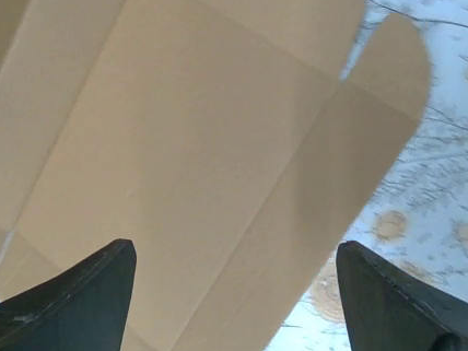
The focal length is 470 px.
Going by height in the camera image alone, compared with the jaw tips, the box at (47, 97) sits higher.
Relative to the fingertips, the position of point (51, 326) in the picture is lower.
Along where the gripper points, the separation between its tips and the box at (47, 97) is 224 mm.
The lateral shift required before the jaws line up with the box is 154 mm left.
